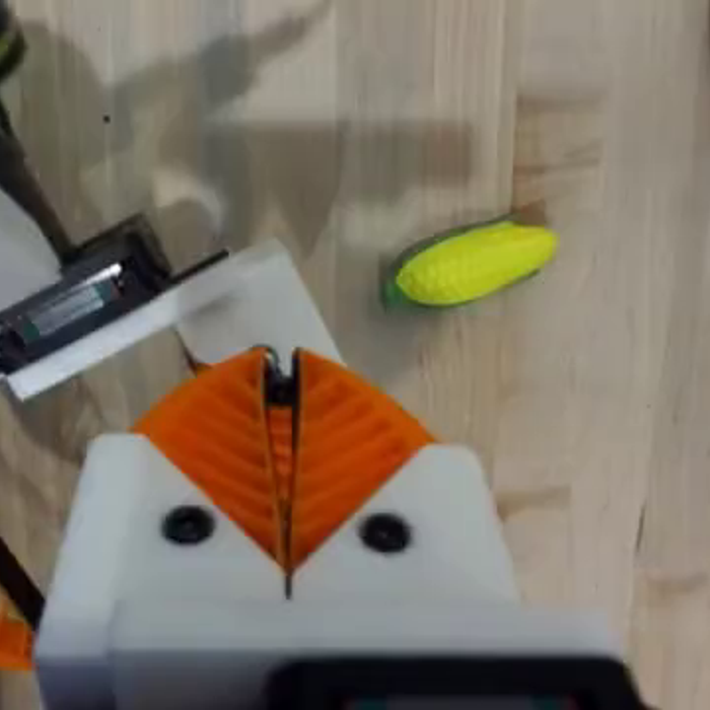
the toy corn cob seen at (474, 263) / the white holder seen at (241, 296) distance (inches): 7
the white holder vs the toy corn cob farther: toy corn cob
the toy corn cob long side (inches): 4
